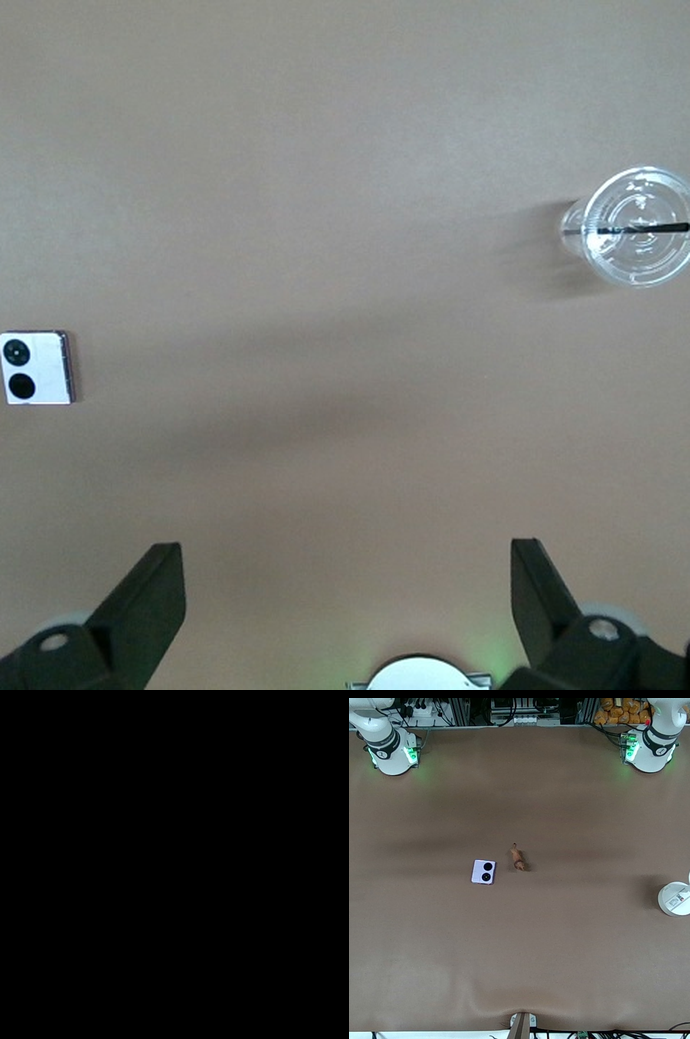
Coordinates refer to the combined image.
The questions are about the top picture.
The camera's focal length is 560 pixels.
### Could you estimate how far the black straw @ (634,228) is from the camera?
Roughly 45.8 cm from the viewpoint.

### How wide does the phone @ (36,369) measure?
It measures about 8.0 cm.

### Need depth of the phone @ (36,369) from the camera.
Roughly 62.9 cm.

